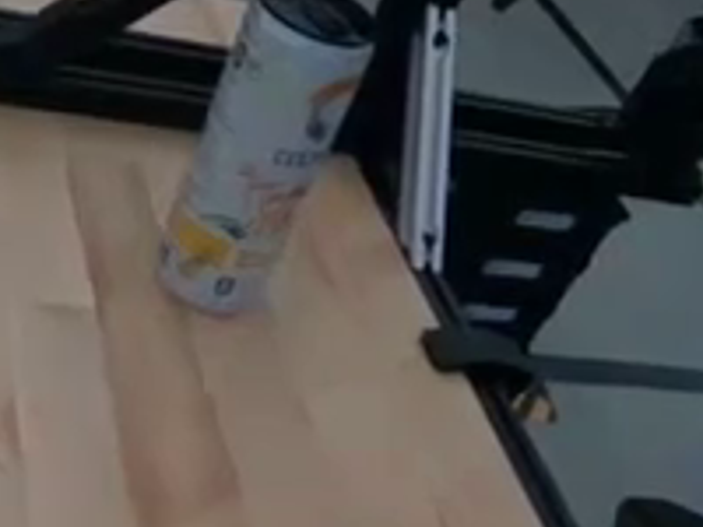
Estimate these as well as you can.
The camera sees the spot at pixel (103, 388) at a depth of 19 inches.
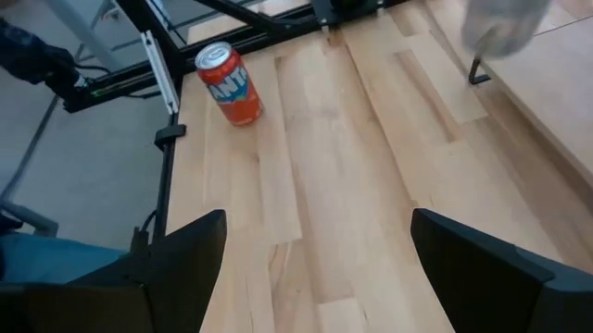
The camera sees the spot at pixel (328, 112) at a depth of 19 inches.
